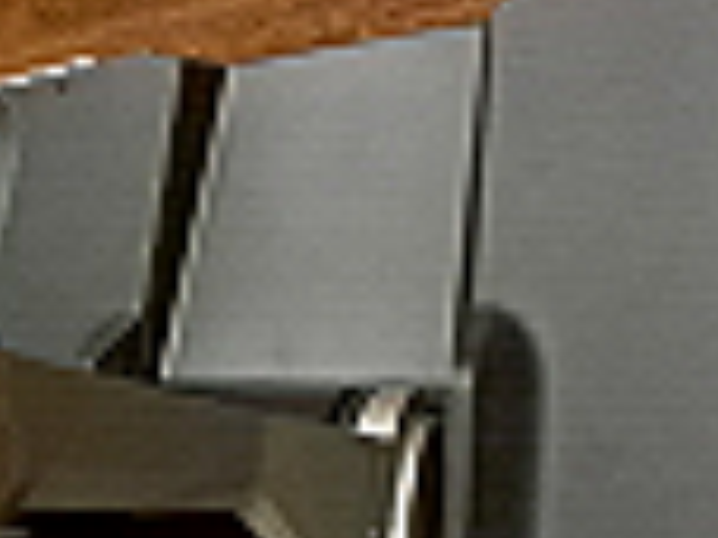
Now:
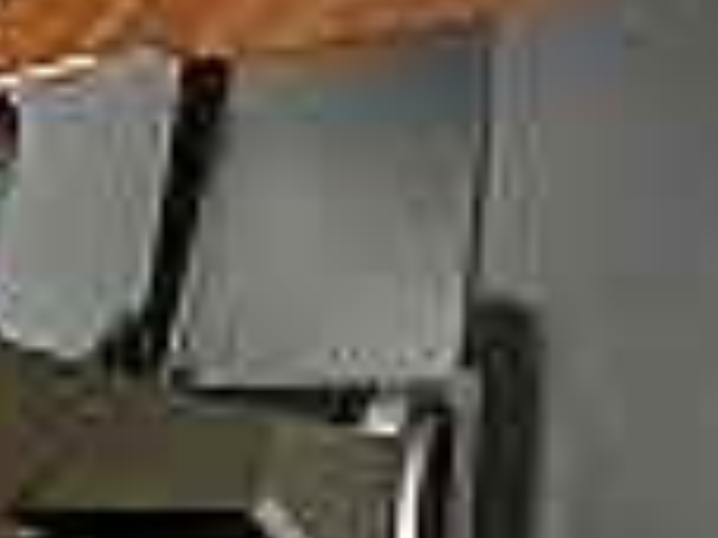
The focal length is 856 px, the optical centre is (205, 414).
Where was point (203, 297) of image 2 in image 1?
[202, 297]
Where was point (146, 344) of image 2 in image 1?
[144, 346]
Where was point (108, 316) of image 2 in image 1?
[108, 317]
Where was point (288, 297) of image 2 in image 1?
[285, 299]
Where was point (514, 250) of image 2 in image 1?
[508, 252]
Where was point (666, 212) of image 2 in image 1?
[659, 214]
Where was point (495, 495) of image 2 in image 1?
[490, 496]
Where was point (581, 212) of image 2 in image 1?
[575, 214]
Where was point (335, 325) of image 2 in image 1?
[331, 327]
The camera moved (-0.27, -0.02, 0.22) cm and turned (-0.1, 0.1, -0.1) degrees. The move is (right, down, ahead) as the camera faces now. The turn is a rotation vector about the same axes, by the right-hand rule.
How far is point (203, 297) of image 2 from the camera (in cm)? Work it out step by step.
Match in image 1: (202, 297)
Lens distortion: small
Corrected for the turn = (202, 297) rotated by (0.1, -0.1, 0.1) degrees = (201, 295)
Disparity in x = 201 - 203 = -2 px, too small to triangulate
Depth ≈ 52.5 cm
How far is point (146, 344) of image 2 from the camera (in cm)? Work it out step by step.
Match in image 1: (144, 346)
Lens distortion: small
Corrected for the turn = (144, 346) rotated by (0.1, -0.1, 0.1) degrees = (143, 344)
Disparity in x = 143 - 146 = -3 px, too small to triangulate
Depth ≈ 50.6 cm
